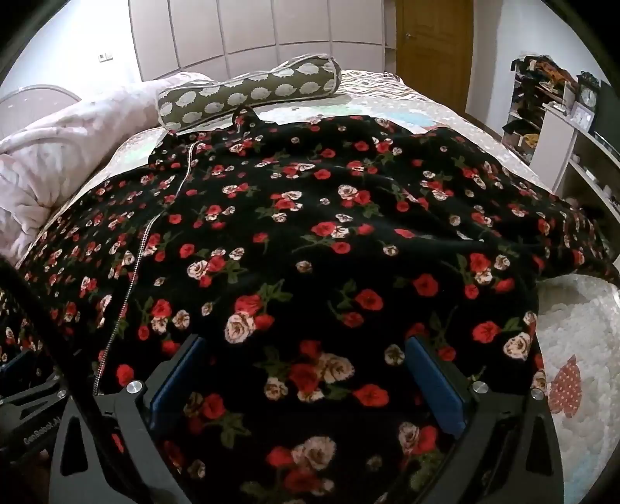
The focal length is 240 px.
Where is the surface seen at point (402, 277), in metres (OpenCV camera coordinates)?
(0.047, 0.005, 0.109)

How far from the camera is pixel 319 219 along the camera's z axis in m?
0.14

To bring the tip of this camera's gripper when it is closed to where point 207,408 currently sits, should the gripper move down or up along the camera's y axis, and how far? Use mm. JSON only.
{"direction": "down", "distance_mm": 24}

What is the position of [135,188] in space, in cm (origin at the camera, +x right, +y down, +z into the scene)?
(-19.6, -9.0, 21.3)

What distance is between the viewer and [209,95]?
13.16 inches

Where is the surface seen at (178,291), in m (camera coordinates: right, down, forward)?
(-0.069, 0.013, 0.116)

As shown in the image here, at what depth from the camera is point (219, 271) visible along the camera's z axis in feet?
0.40

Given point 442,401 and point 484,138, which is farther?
point 484,138

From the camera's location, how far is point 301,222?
13.7 cm

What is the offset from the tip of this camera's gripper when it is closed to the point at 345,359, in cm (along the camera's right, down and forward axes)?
(1.6, 0.3, -3.4)

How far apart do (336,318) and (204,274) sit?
74 mm

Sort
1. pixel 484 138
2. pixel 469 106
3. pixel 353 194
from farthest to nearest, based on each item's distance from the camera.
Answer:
pixel 469 106, pixel 484 138, pixel 353 194

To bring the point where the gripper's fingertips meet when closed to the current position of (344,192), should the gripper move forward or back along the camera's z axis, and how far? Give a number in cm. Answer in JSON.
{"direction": "forward", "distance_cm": 2.6}

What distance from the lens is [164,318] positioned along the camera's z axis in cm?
10.6

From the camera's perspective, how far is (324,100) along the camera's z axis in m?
0.39

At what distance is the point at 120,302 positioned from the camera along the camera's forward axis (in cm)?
11.2

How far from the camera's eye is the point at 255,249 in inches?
5.00

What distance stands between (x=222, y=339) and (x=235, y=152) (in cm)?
18.2

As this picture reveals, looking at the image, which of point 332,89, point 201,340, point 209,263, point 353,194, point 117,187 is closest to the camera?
point 201,340

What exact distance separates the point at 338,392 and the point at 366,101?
0.50 meters

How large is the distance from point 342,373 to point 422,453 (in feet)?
0.17

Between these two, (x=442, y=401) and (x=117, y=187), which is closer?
(x=442, y=401)

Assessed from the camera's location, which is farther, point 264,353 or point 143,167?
point 143,167

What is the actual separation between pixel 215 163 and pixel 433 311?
0.22 metres

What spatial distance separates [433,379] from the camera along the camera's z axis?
0.229 ft

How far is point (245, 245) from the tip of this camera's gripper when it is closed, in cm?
5.9

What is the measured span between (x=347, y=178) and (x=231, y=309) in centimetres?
11.9
